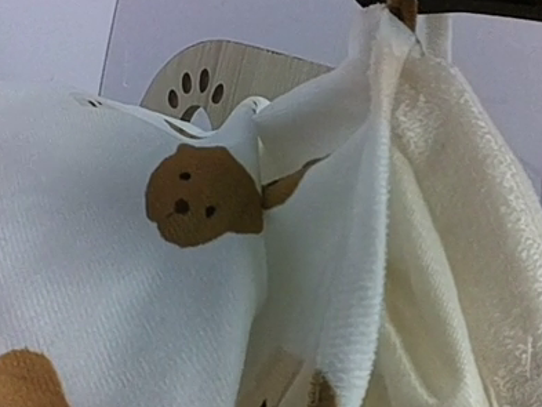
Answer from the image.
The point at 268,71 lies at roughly 33.2 centimeters from the camera.
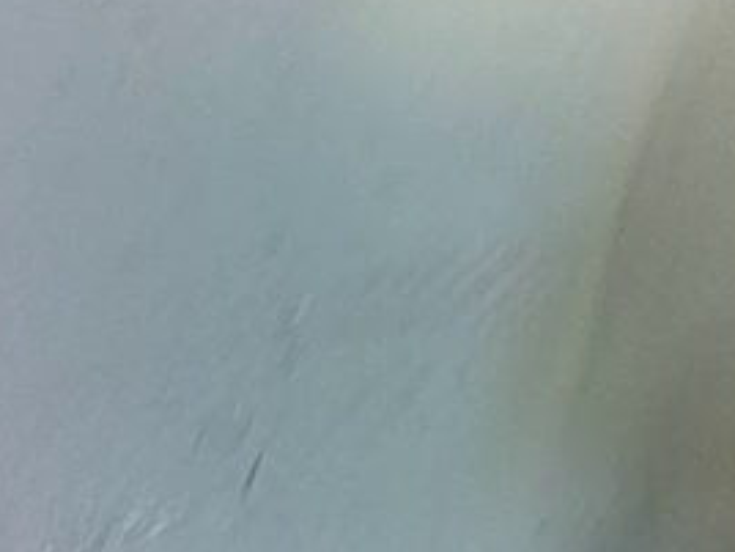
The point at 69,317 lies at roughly 16.0 centimeters from the camera.
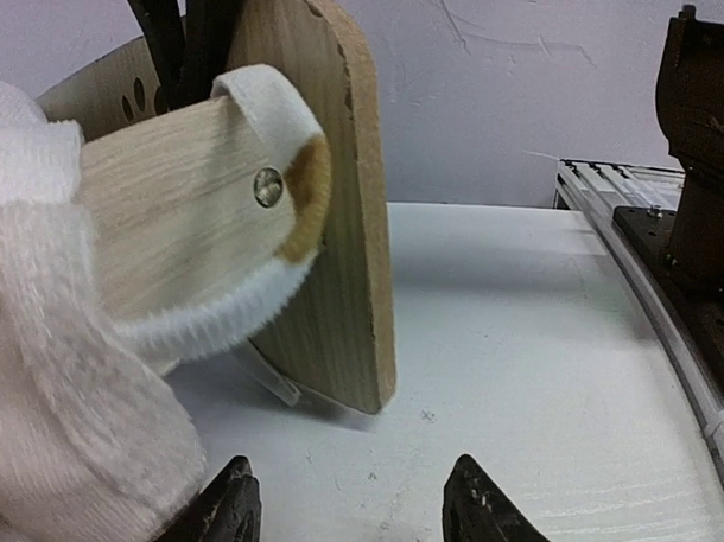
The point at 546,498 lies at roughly 12.1 centimeters from the camera.
